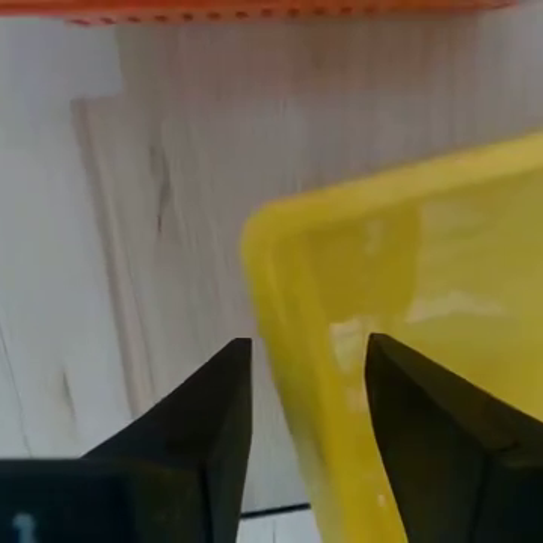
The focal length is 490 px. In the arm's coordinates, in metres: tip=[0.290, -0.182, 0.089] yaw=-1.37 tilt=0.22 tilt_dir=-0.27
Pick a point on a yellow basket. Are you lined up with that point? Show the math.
Yellow basket: pixel (498, 287)
Going straight down, the gripper lands at: (264, 279)
Gap right in the picture ≈ 0.077 m
Gap up in the picture ≈ 0.005 m
Picture right, in the arm's axes = (cos(yaw), sin(yaw)) = (cos(-1.37), sin(-1.37)) = (0.199, -0.980)
Picture up, in the arm's axes = (-sin(yaw), cos(yaw)) = (0.980, 0.199)
Move = gap right × picture right + gap up × picture up = 0.077 × (0.199, -0.980) + 0.005 × (0.980, 0.199) = (0.020, -0.074) m
New position = tip + move = (0.290, -0.182) + (0.020, -0.074) = (0.310, -0.256) m
Length of the move = √(0.020² + (-0.074)²) = 0.077 m
Lined up (within 0.02 m)? 0.077 ≥ 0.02, so no
